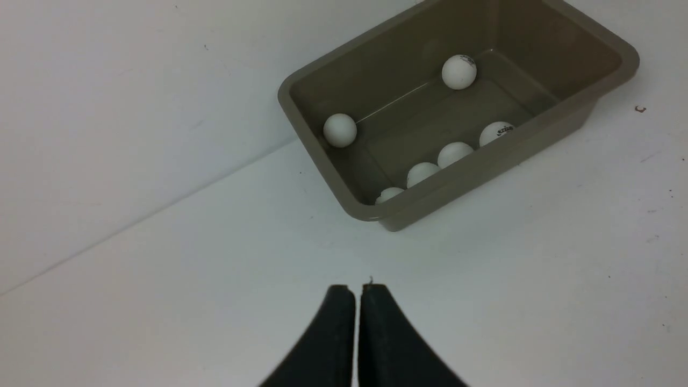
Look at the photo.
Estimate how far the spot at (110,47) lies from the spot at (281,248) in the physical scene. Roughly 255 millimeters
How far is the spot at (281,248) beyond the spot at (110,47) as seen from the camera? Roughly 85 millimeters
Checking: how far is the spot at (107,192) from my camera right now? Roughly 552 millimeters
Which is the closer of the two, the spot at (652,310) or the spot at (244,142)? The spot at (652,310)
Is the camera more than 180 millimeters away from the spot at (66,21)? Yes
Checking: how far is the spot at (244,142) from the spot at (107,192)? Roughly 163 millimeters
